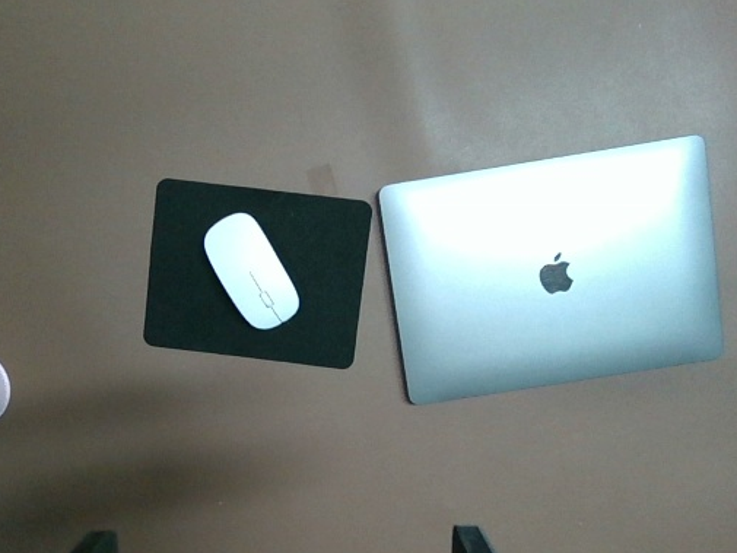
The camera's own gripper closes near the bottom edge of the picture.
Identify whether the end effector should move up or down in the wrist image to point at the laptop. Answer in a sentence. In the wrist camera frame, the gripper points at the laptop by going up.
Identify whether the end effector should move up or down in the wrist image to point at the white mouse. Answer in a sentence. In the wrist camera frame, the gripper points at the white mouse by going up.
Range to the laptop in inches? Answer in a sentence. The z-distance from the camera to the laptop is 20.8 inches.
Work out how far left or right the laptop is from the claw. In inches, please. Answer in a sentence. Measured left/right from the fingertips, the laptop sits 8.9 inches right.
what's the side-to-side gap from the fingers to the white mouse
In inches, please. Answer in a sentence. The horizontal offset in the image from the tool tip to the white mouse is 2.5 inches left.
